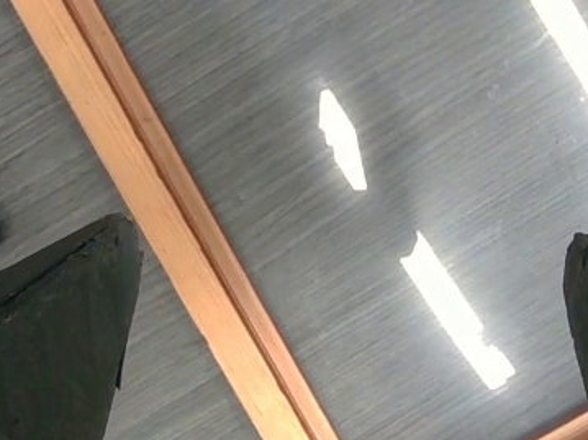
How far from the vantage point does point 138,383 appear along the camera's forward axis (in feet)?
0.888

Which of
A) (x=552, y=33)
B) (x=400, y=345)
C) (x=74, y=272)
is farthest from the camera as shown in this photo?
(x=400, y=345)

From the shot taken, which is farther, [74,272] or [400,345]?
[400,345]

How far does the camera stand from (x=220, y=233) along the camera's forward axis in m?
0.260

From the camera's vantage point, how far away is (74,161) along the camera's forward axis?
0.842 feet

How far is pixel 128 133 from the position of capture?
0.248 meters

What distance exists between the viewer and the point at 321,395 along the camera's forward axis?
0.272 meters

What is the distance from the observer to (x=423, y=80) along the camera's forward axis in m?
0.251

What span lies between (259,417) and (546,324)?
113mm

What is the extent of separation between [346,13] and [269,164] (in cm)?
6.1

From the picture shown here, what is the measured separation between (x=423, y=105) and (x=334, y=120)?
33 millimetres

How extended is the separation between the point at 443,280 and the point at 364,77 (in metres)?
0.081

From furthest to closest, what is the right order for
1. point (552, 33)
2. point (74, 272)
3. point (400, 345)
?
1. point (400, 345)
2. point (552, 33)
3. point (74, 272)

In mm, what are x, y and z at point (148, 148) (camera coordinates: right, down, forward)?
(-50, -26, 253)

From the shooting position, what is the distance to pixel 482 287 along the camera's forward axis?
0.265 metres

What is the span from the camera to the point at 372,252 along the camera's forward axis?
0.262 m

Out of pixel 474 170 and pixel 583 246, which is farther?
pixel 474 170

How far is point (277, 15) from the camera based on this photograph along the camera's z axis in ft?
0.811

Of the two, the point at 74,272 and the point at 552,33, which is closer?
the point at 74,272

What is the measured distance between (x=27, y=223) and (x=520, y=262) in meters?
0.180

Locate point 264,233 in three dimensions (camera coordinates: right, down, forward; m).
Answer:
(-0.010, 0.004, 0.261)

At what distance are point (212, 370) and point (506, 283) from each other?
115 millimetres

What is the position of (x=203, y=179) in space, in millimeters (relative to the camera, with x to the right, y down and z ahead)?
(-31, -15, 257)
